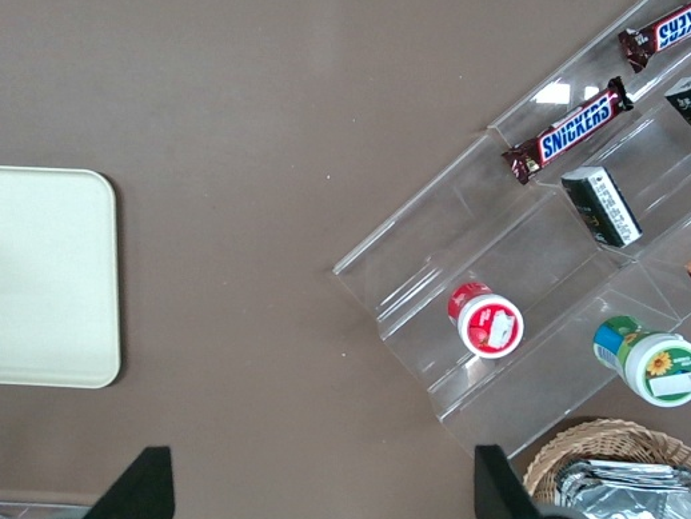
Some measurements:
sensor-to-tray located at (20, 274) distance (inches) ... 25
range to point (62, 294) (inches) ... 25
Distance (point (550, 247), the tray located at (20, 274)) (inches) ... 24
